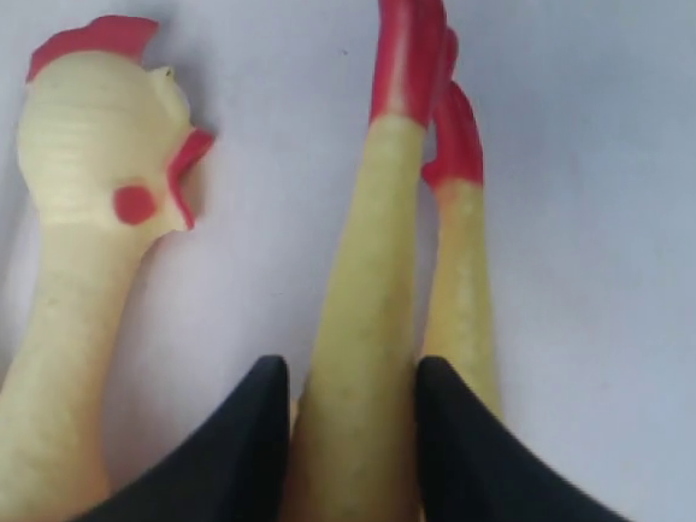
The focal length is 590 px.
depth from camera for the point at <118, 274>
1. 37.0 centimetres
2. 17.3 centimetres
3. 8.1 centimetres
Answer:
2.
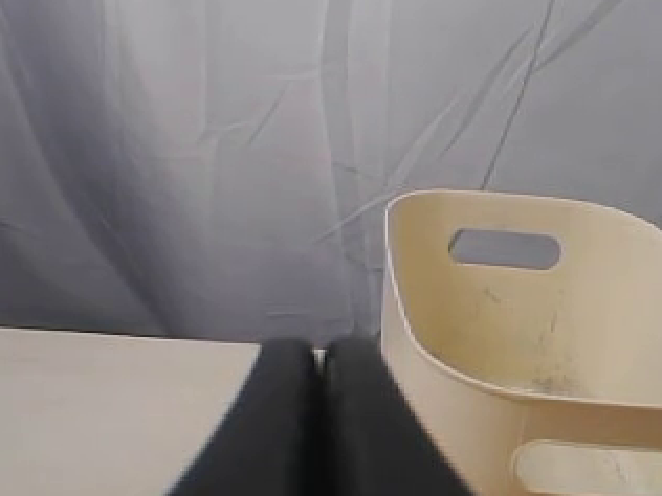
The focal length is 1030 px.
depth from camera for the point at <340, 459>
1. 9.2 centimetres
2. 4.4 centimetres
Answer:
1.
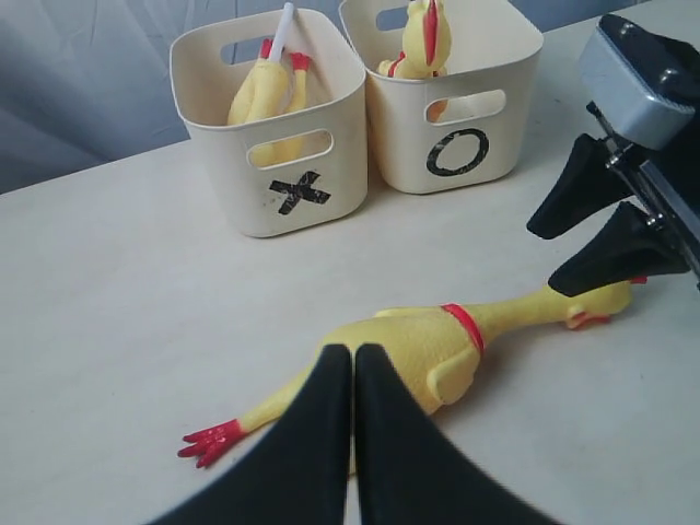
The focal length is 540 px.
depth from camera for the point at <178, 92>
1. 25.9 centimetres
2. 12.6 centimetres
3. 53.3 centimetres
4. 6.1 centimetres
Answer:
3.
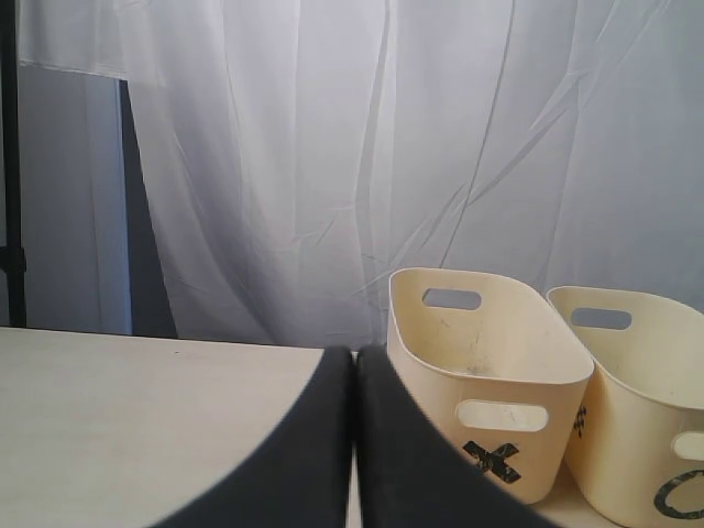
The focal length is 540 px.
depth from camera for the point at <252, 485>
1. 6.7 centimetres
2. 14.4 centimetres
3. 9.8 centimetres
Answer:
1.
